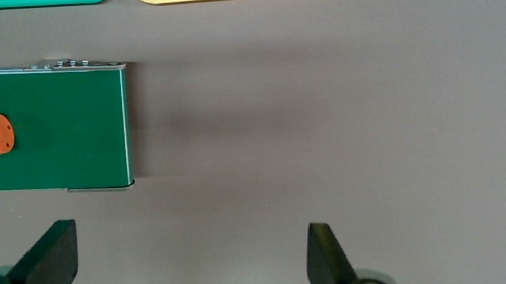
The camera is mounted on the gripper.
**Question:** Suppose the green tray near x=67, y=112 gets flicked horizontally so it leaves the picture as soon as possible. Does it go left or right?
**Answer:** left

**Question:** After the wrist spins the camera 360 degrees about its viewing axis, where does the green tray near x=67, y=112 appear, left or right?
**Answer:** left

